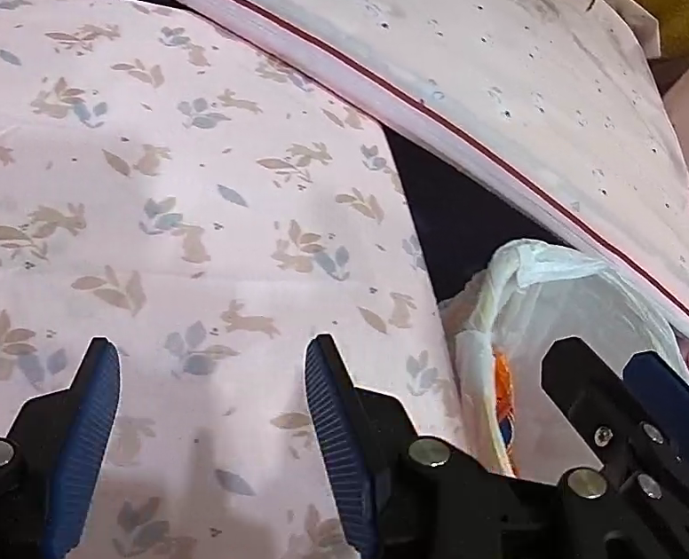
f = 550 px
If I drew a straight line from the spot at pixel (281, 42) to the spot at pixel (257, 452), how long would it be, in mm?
Roughly 284 millimetres.
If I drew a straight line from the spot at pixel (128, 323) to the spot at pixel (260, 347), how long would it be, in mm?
Roughly 64 millimetres.
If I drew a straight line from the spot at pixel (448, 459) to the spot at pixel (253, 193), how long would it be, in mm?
Roughly 244 millimetres.
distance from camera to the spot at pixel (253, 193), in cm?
Around 30.6 centimetres.
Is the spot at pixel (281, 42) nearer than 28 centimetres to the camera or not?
no
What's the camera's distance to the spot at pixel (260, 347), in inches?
Roughly 10.3 inches from the viewpoint.
